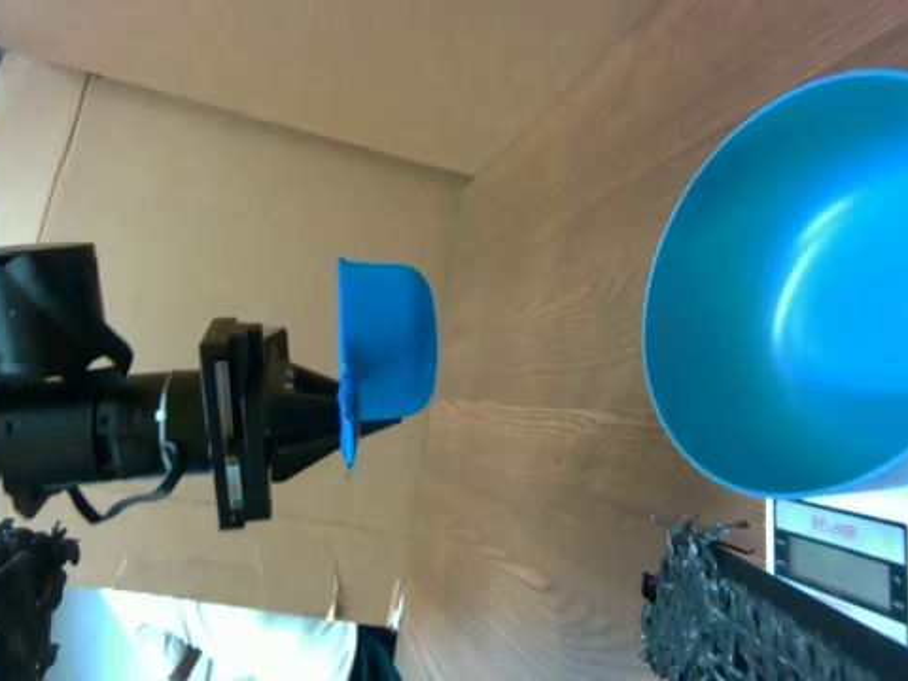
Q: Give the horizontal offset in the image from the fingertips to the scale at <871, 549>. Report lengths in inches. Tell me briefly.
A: Best guess: 9 inches to the right.
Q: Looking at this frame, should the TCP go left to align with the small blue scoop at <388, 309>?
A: no
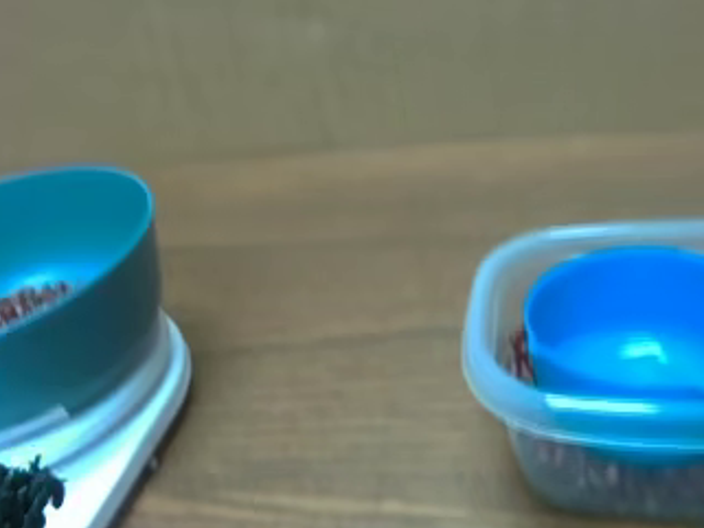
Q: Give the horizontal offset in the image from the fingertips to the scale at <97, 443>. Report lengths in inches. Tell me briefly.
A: Best guess: 5 inches to the left.
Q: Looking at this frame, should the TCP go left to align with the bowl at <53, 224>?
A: yes
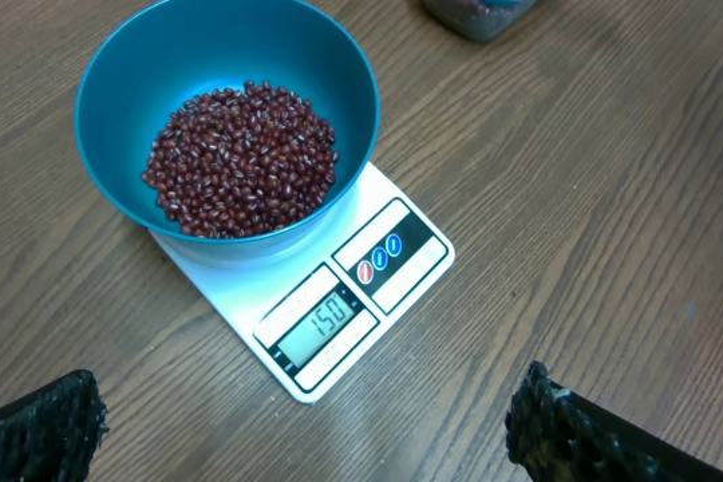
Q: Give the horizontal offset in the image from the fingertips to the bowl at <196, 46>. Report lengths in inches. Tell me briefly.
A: Best guess: 3 inches to the left.
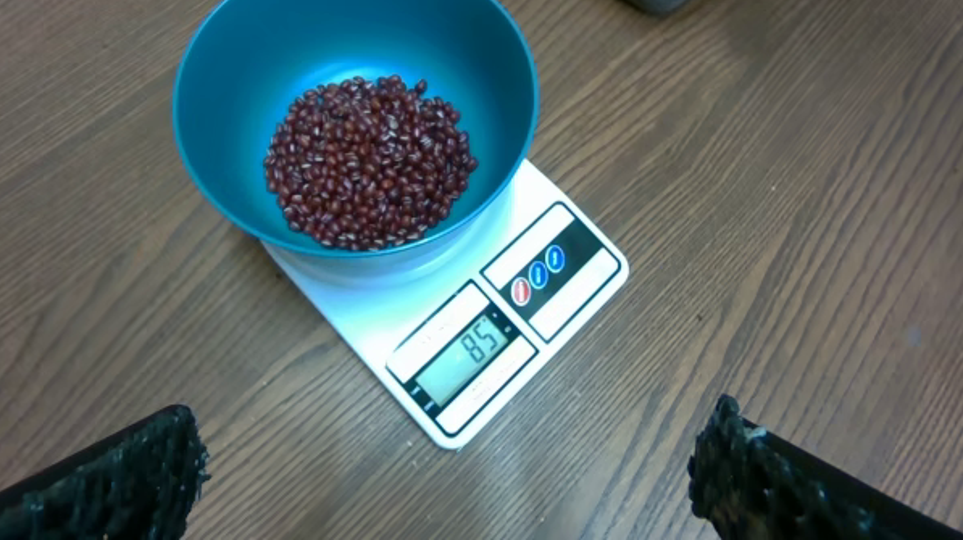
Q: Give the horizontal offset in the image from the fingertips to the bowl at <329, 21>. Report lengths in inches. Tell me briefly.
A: Best guess: 3 inches to the left.
